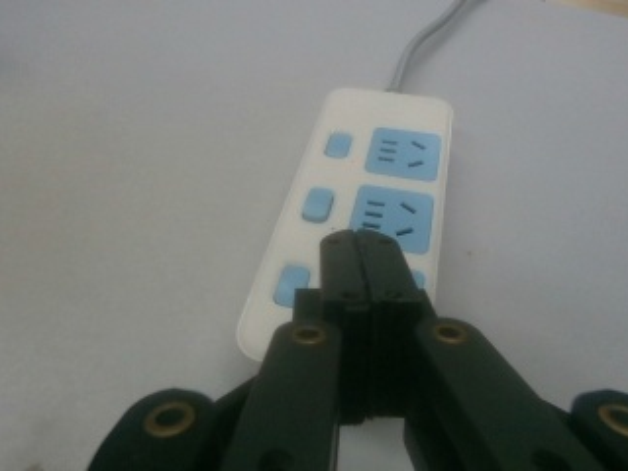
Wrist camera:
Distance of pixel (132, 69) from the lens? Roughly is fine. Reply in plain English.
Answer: Close to 32 centimetres.
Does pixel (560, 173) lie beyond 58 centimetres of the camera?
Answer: No.
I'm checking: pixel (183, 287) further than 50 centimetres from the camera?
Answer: No.
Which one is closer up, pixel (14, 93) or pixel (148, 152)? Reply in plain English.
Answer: Pixel (148, 152) is nearer the lens.
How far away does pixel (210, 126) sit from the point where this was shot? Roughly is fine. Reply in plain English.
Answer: Somewhere near 27 centimetres.
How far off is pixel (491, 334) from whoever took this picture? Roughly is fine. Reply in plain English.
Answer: The depth is 19 centimetres.
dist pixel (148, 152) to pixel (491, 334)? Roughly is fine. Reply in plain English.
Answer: About 22 centimetres apart.
